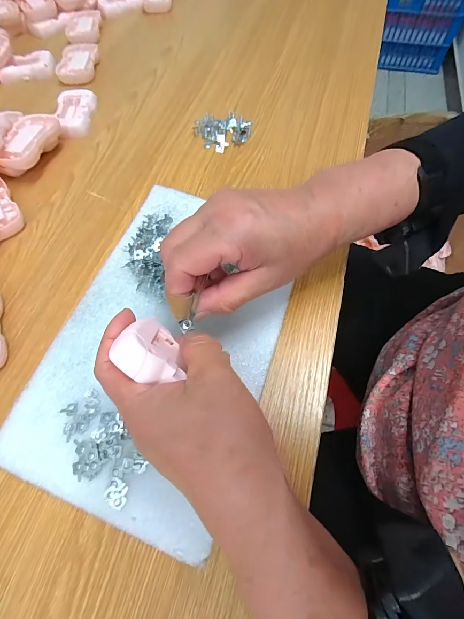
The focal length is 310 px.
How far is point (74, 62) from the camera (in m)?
0.49
